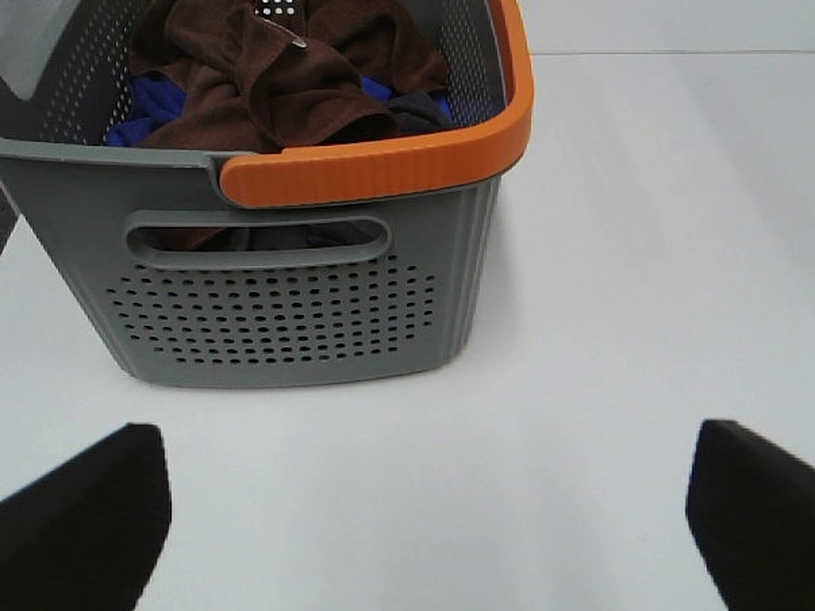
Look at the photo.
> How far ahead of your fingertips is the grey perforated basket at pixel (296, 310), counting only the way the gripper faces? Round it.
Something like 23 centimetres.
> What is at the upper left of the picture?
a laundry basket
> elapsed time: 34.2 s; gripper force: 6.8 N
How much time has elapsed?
34.2 s
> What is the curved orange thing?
a basket handle
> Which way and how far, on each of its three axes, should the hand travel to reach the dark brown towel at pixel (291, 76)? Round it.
It's 8 centimetres to the left, 5 centimetres up and 34 centimetres forward.
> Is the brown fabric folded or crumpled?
The brown fabric is crumpled.
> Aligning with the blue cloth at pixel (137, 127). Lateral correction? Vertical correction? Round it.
Slide 19 centimetres to the left and 2 centimetres up.
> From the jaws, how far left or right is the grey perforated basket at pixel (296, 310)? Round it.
Should be 7 centimetres to the left.
